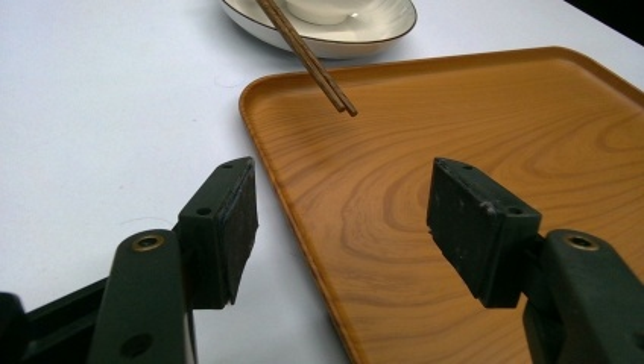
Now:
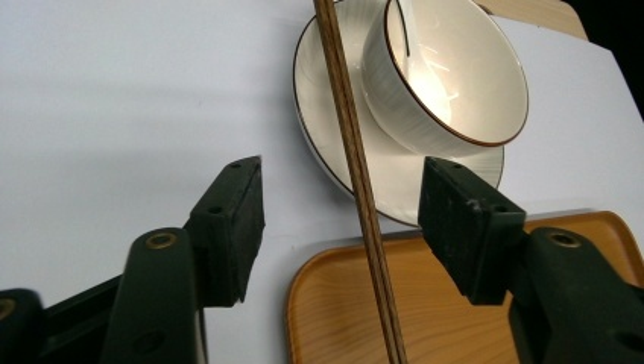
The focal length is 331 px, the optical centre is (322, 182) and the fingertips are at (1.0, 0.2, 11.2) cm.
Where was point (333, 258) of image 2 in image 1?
[278, 87]
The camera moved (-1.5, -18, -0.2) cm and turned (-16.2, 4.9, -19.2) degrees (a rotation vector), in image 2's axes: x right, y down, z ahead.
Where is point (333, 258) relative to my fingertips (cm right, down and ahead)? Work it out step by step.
Match in image 1: (278, 87)
Lens distortion: small
Without the rotation = (278, 87) rotated by (16.2, -4.9, 19.2) degrees = (297, -43)
Shift in y = -43 - 258 = -301 px
Pixels from centre = -43 - 182 = -225 px
Depth = (focal length · move down - pixels from centre · move ahead) / shift = (331 · (-18) - (-225) · (-0.2)) / (-301) = (-5958 - 45) / (-301) = -6003 / (-301) = 19.9 cm
Right of the camera = (x - centre x) · depth / focal length = (333 - 322) · 19.9 / 331 = 0.7 cm
Down from the camera = (y - centre y) · depth / focal length = (258 - 182) · 19.9 / 331 = 4.6 cm
Offset = (right, down, depth) - fingertips = (0.7, 4.6, 19.9) - (1.0, 0.2, 11.2) = (-0.3, 4.4, 8.7) cm
If I closed now, would that point be between the fingertips? no
